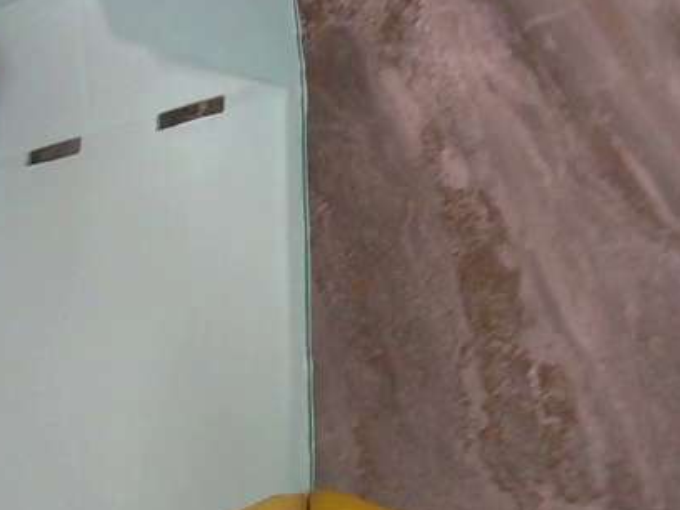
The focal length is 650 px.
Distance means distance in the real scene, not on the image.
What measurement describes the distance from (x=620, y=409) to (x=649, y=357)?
0.027m

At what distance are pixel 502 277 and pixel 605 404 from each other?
2.38 inches

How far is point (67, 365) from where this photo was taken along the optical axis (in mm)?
166

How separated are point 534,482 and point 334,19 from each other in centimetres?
18.8

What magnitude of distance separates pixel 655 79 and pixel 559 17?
5.5 centimetres

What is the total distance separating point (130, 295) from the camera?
6.71 inches

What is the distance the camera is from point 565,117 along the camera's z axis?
28.5 centimetres

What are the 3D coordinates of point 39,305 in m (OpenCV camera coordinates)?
(-0.083, 0.014, 0.174)

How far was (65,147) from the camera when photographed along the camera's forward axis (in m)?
0.185

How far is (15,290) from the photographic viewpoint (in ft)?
0.579

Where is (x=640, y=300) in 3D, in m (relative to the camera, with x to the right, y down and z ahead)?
(0.120, 0.019, 0.267)

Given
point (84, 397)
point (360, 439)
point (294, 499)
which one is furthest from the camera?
point (360, 439)

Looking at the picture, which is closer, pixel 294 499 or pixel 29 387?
pixel 294 499

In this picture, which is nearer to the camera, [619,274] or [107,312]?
[107,312]

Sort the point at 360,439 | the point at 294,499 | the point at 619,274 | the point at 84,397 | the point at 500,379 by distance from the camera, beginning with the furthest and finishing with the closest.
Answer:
the point at 619,274
the point at 500,379
the point at 360,439
the point at 84,397
the point at 294,499

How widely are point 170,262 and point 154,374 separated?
0.097ft

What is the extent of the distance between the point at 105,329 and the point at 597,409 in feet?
0.583

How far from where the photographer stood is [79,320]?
17.1cm

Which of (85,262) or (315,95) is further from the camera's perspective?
(315,95)

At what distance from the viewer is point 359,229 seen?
0.764 ft

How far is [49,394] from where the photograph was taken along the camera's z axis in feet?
0.537

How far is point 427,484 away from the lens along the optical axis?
0.691 ft

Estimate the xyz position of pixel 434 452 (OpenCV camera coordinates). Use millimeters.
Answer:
(31, 66, 215)
